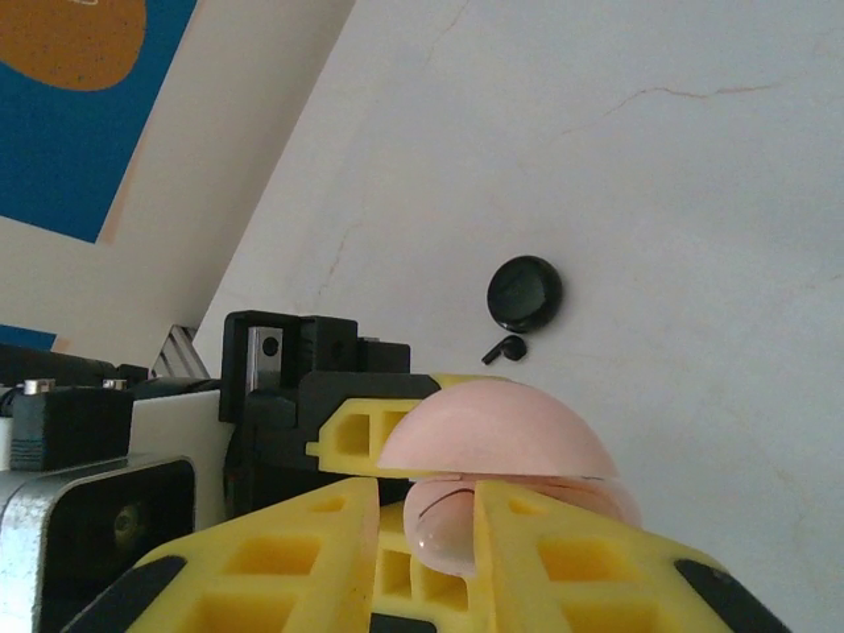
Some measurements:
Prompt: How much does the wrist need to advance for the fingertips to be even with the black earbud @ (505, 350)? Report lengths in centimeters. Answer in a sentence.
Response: Looking down the gripper's axis, the fingertips are behind the black earbud @ (505, 350) by 21.5 cm.

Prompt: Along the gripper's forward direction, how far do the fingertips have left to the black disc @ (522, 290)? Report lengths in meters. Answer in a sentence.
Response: The remaining forward travel before the fingers are even with the black disc @ (522, 290) is 0.223 m.

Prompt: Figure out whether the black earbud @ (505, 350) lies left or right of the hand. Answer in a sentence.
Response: With respect to the fingers, the black earbud @ (505, 350) is located on the right.

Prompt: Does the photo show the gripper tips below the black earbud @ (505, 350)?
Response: Yes.

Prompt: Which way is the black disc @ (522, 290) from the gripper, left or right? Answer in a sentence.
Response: With the gripper as reference, the black disc @ (522, 290) sits to the right.

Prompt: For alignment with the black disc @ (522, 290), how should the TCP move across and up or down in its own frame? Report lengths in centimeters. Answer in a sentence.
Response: It's 6.0 cm to the right and 5.6 cm down in the gripper's frame.

